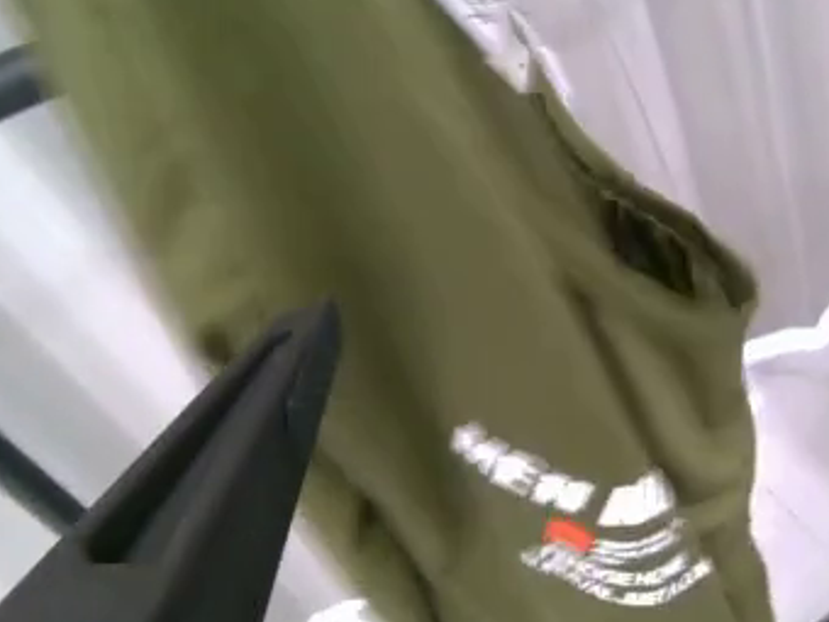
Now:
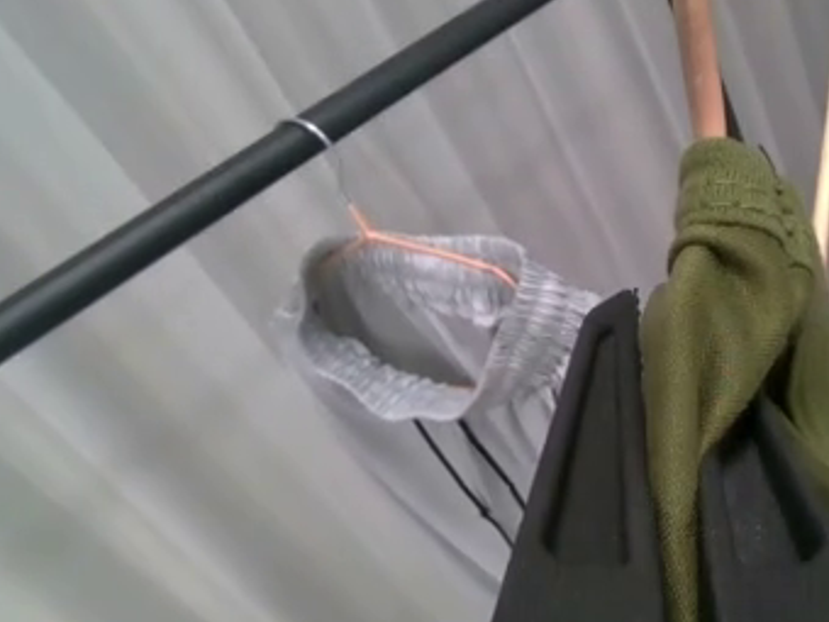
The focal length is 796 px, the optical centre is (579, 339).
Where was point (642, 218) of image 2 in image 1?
[807, 55]
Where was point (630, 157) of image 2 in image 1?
out of view
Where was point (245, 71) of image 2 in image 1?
out of view
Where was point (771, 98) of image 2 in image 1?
out of view
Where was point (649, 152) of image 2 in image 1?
out of view
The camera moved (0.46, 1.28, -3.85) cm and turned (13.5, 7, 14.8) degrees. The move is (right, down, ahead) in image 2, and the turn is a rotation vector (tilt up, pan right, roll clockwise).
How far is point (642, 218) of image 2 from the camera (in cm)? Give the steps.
Same point in image 1: (807, 55)
Lens distortion: small
With the camera's turn undone = (807, 55) rotated by (-13.5, -7, -14.8) degrees = (645, 223)
Shift in y = 223 − 218 = 5 px, too small to triangulate
Estimated depth ≈ 148.3 cm
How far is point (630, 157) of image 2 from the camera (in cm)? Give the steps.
Same point in image 1: out of view, so can't triangulate
Estimated depth ≈ 143.7 cm
